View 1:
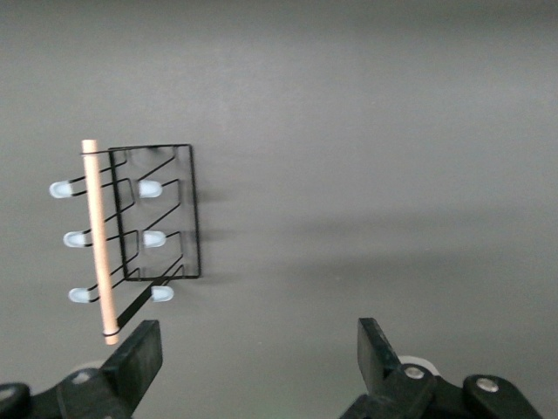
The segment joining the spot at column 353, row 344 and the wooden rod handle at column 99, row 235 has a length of 45.3 cm.
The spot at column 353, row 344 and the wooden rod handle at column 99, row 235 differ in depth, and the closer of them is the wooden rod handle at column 99, row 235.
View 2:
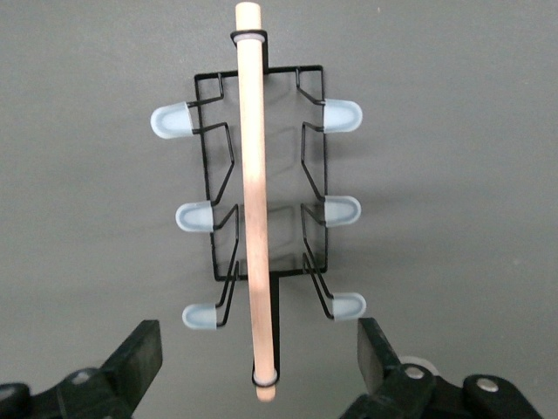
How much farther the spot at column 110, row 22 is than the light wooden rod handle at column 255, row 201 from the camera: 12.5 cm.
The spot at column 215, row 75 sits 34.0 cm from the camera.
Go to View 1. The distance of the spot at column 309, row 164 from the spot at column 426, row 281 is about 28.5 cm.
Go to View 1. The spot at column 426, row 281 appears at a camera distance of 57.7 cm.
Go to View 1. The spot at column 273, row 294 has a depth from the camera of 58.6 cm.
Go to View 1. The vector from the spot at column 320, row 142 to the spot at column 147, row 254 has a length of 34.5 cm.
